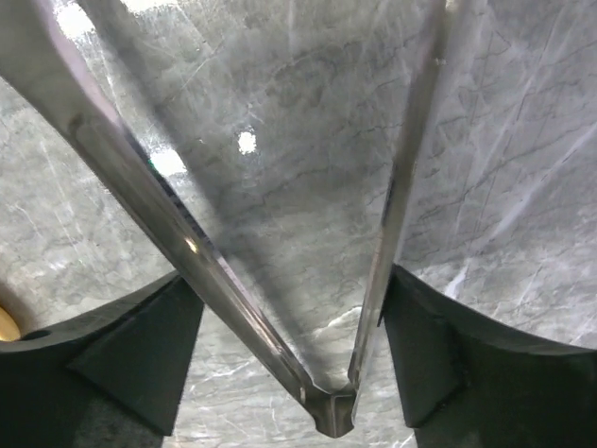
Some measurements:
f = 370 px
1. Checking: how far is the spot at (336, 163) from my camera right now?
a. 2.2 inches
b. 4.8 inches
b
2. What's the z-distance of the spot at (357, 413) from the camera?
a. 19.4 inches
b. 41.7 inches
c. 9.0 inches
c
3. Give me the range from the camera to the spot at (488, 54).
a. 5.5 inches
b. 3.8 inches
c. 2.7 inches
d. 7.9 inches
b
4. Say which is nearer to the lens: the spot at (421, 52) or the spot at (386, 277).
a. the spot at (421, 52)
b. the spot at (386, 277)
a
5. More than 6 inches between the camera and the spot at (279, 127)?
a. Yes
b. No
b
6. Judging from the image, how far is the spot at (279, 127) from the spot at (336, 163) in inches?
0.9 inches
